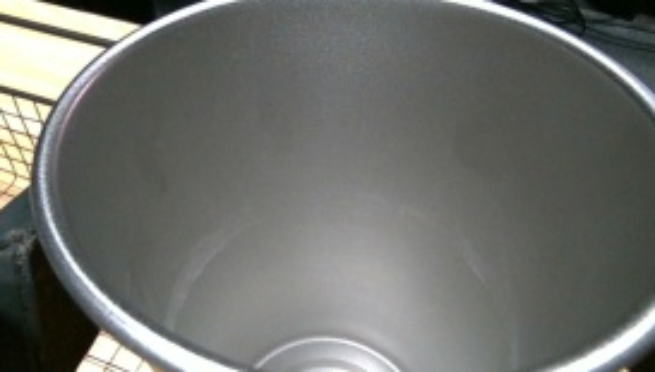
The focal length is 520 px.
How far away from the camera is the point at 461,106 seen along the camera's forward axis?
0.10 metres

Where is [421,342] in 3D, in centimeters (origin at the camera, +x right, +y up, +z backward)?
(2.3, -3.8, -13.3)

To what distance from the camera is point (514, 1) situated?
187.1 cm

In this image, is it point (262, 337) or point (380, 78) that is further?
point (262, 337)

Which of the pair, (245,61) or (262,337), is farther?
(262,337)

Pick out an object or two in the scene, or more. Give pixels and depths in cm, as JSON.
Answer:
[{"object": "tapered steel cup", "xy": [373, 219], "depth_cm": 12.7}]

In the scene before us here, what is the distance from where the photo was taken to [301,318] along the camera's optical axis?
0.471ft

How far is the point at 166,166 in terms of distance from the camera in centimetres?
9.3

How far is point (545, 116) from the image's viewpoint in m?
0.09

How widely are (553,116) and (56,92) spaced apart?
0.36m

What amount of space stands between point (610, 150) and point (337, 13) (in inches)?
2.03

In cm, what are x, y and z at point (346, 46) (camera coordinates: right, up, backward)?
(0.4, 2.7, -10.1)

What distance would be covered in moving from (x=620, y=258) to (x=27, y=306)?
80 mm

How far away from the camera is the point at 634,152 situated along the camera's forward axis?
76mm

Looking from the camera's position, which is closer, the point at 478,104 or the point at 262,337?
the point at 478,104

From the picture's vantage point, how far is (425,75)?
0.332 ft

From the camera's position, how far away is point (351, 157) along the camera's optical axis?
0.385ft

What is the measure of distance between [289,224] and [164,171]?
4.1 centimetres
